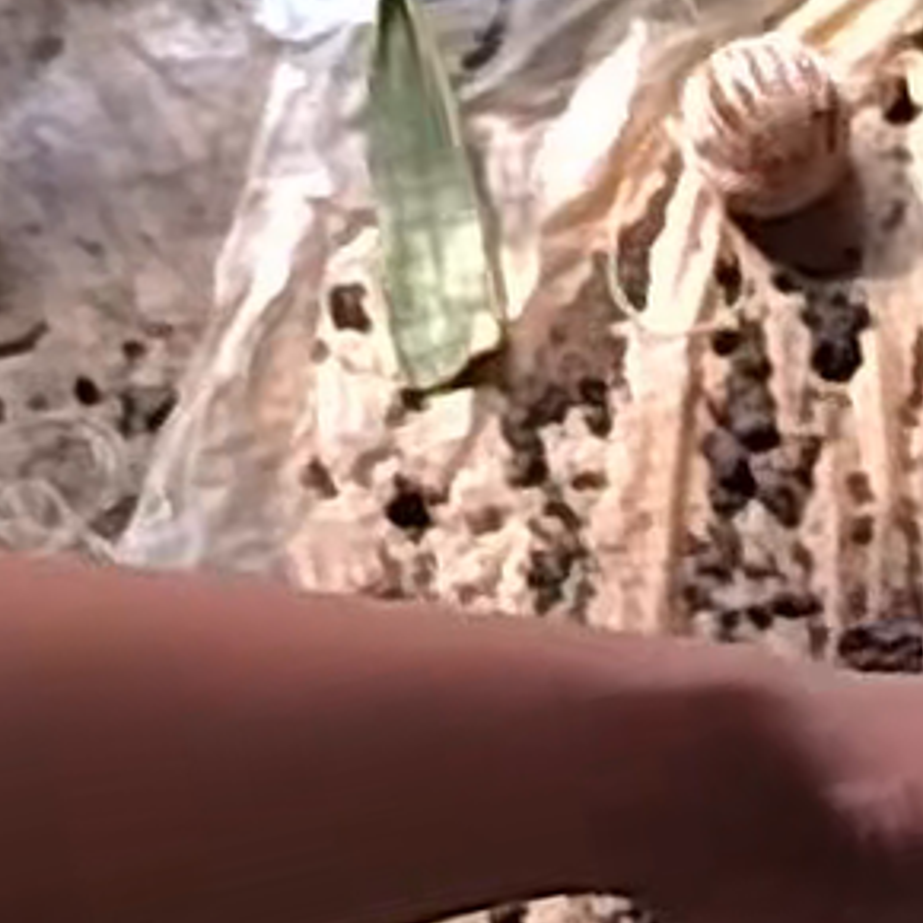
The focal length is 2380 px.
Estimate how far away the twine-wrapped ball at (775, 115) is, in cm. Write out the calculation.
Opposite edges: (767, 33), (767, 222)
Real size ≈ 7.1 cm
Size in the image = 222 − 33 = 189 px
Distance = focal length × real size / size in the image = 2380 × 7.1 / 189 = 89.4 cm
